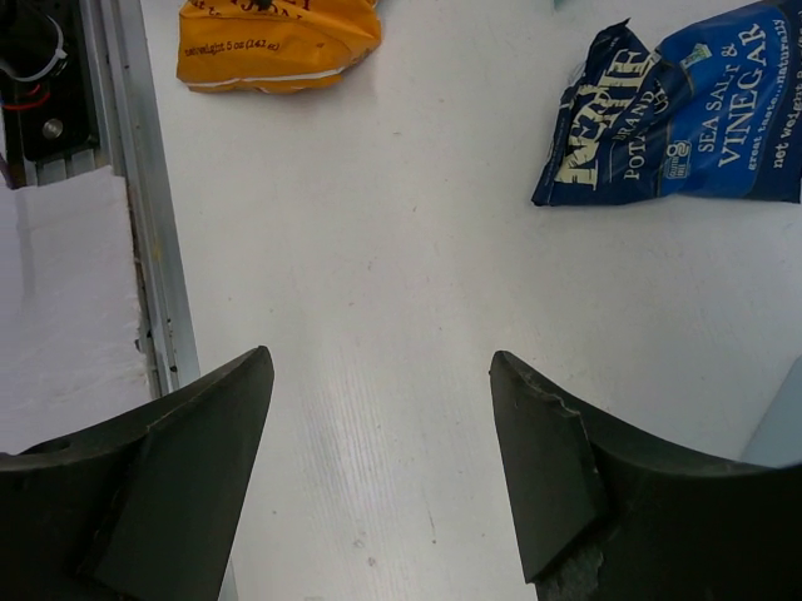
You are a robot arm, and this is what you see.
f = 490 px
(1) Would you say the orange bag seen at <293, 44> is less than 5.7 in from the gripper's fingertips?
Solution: No.
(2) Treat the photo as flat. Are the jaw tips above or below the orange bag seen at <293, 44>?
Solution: Below.
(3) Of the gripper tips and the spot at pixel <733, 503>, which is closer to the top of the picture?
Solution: The gripper tips.
